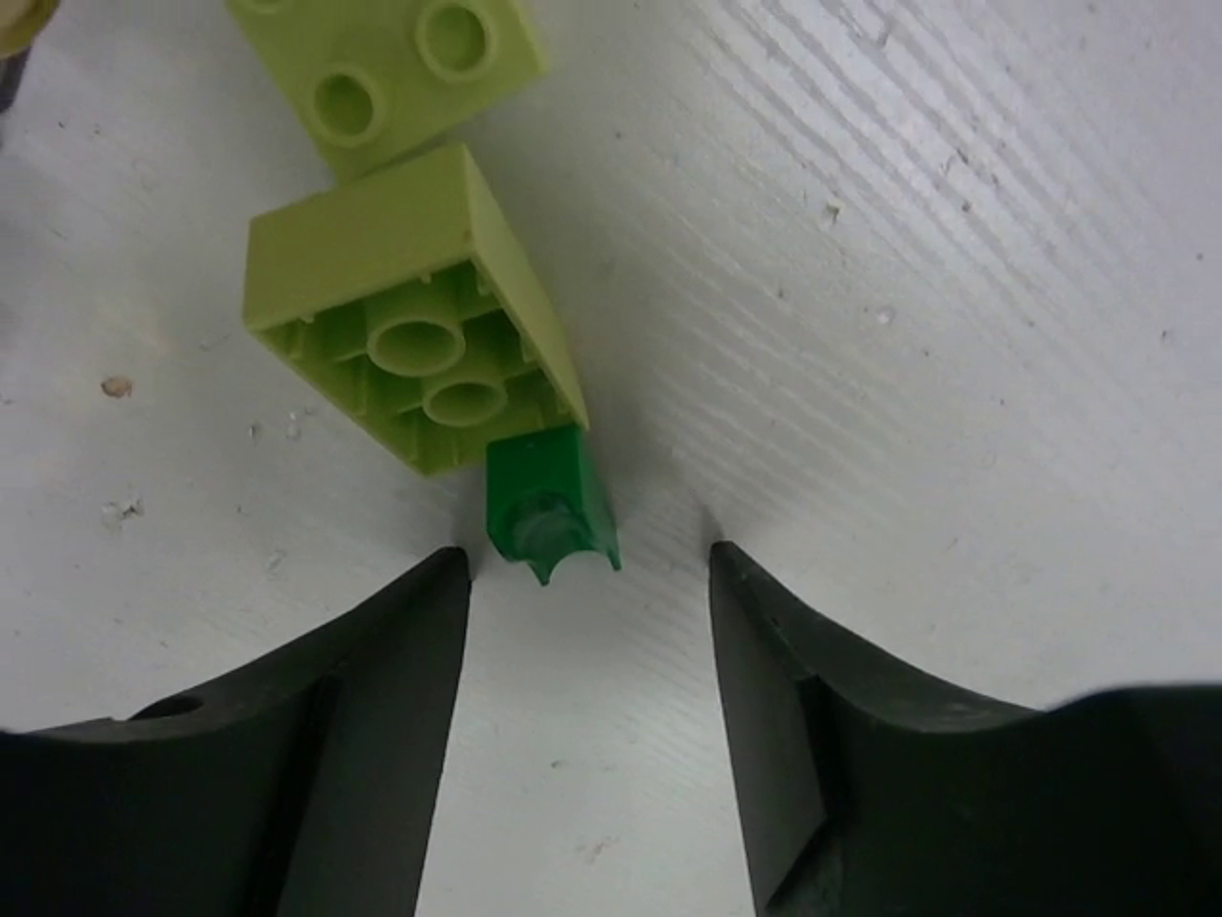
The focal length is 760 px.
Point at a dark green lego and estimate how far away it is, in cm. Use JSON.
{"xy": [548, 514], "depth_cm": 12.1}
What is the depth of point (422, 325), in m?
0.107
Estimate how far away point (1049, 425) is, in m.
0.138
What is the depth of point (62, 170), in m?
0.114
